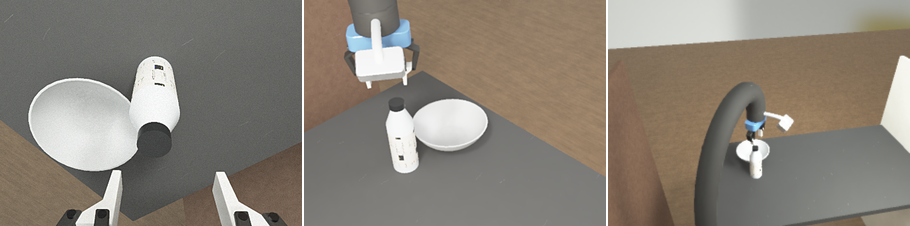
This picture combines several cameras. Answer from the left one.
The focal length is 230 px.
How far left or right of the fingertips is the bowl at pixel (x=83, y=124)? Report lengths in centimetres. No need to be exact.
Left 12 centimeters.
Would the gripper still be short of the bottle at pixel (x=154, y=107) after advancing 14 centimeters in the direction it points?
No.
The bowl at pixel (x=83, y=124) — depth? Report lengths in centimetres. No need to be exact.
38 centimeters.
